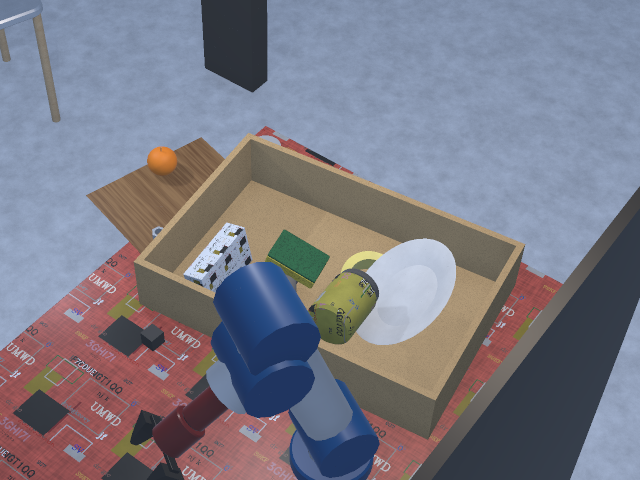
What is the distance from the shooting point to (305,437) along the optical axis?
1799mm

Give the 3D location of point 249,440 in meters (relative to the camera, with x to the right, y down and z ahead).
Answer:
(-0.121, 0.343, 1.913)

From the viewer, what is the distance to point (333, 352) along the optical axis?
189.5cm

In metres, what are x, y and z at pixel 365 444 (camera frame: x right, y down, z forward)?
(0.073, 0.327, 1.785)

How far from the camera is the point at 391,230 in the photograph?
2.218 m

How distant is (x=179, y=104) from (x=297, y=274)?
1.843 metres

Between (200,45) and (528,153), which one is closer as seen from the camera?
(528,153)

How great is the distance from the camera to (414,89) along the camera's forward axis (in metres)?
3.887

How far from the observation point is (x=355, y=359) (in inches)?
74.29

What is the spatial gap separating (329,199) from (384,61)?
1835 mm

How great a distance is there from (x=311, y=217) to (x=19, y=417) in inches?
27.52

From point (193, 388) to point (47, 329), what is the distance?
0.305 m

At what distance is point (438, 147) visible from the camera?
3.692 meters

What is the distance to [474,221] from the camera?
11.388ft

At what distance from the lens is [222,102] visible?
12.500 feet

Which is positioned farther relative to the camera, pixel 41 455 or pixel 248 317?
pixel 41 455

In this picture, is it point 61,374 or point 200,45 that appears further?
point 200,45
